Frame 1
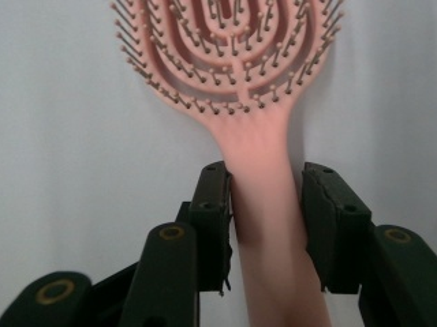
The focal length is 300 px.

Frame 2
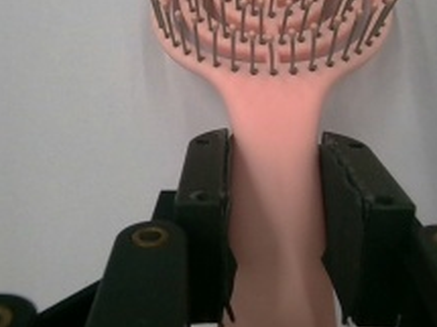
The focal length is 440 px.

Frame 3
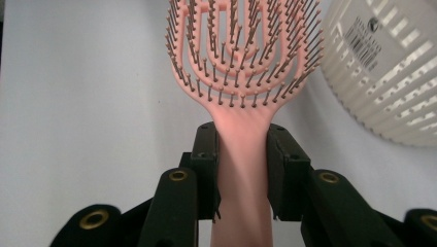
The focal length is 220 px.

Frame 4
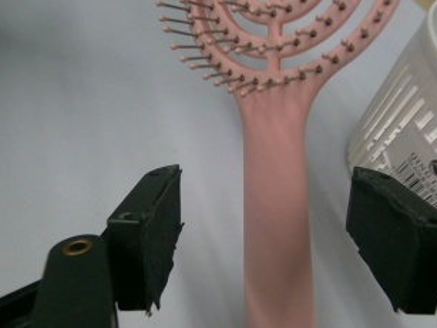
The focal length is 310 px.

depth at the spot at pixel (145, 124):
21.9 centimetres.
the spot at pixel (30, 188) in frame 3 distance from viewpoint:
16.2 centimetres.
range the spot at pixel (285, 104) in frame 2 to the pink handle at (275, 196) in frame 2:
1.9 centimetres.
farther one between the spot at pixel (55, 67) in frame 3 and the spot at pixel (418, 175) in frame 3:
The spot at pixel (55, 67) in frame 3.
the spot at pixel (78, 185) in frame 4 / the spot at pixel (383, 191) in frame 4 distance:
16.8 centimetres.
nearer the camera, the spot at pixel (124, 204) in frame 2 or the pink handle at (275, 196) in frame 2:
The pink handle at (275, 196) in frame 2.
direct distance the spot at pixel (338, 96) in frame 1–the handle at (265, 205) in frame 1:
5.5 centimetres.
